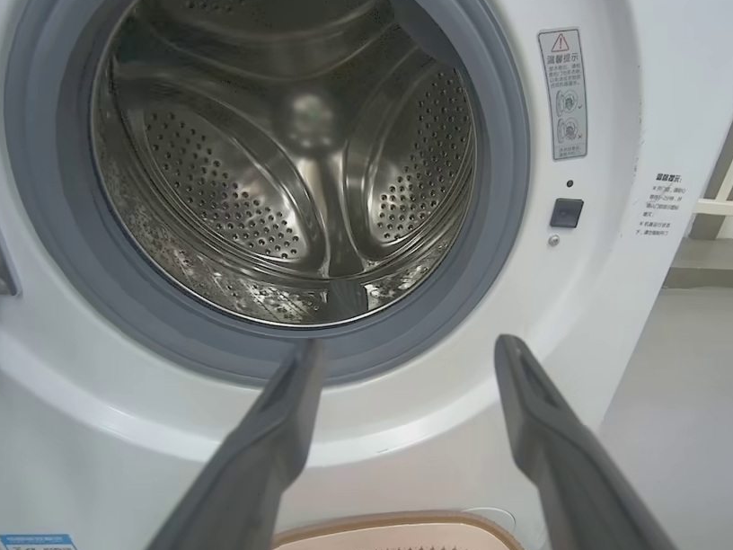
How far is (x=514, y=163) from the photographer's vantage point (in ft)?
0.960

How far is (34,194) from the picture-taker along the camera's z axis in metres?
0.279

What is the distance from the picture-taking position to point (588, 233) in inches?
12.61

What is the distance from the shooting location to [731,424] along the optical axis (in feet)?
2.459

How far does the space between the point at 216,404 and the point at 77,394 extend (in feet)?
0.331

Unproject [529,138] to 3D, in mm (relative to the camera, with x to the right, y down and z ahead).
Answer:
(108, -90, 287)

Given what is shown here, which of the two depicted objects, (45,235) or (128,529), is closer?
(45,235)

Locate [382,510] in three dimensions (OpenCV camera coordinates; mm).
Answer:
(16, 237, 439)

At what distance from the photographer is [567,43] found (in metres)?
0.255

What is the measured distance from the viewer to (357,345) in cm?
37.1

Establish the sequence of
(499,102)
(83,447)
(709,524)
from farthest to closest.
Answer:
(709,524)
(83,447)
(499,102)

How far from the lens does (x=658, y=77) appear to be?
255 mm

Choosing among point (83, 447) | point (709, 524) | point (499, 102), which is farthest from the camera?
point (709, 524)

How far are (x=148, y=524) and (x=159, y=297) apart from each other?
0.227 meters

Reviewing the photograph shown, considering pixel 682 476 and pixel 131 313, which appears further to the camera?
pixel 682 476

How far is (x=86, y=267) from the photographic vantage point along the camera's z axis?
309 mm

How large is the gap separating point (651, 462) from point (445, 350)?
1.814ft

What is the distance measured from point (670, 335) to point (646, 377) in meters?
0.219

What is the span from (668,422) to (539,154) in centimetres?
72.0

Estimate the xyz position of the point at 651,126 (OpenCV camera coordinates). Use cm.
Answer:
(18.4, -9.6, 26.9)

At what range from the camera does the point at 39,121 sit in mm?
260

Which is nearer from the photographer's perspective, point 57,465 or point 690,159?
point 690,159

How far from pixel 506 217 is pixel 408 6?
150 mm
